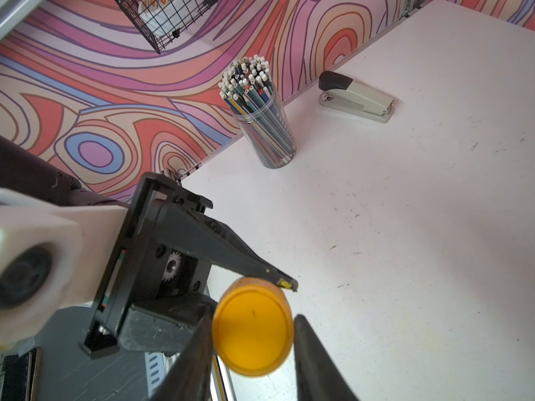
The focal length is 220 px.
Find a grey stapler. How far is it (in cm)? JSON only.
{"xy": [346, 96], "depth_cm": 43.7}
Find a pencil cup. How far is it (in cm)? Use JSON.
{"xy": [264, 126], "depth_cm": 38.7}
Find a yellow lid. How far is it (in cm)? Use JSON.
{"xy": [253, 327], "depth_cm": 8.9}
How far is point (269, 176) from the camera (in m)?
0.476
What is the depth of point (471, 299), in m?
0.276
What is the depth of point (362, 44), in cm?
58.4
